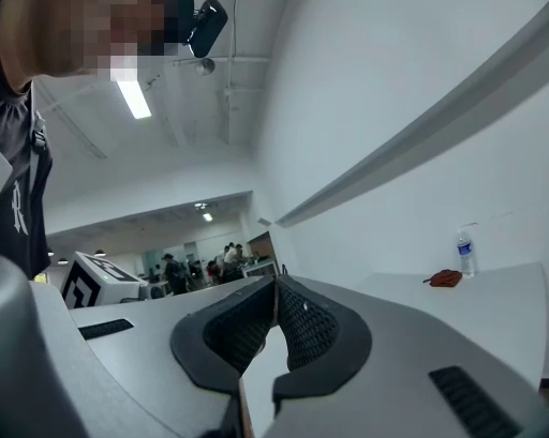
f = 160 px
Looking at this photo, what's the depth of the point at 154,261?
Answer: The point at 154,261 sits about 3.820 m away.
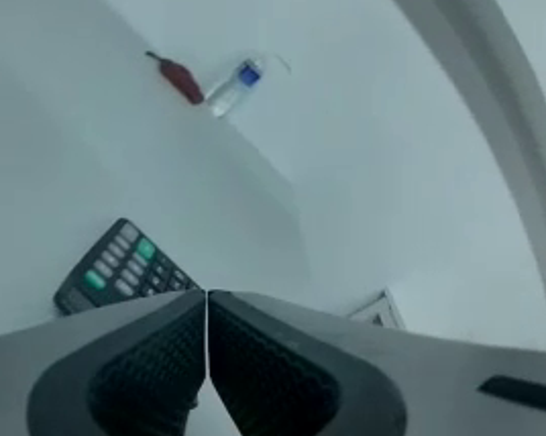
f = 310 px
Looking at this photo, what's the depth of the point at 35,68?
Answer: The point at 35,68 sits about 0.260 m away.
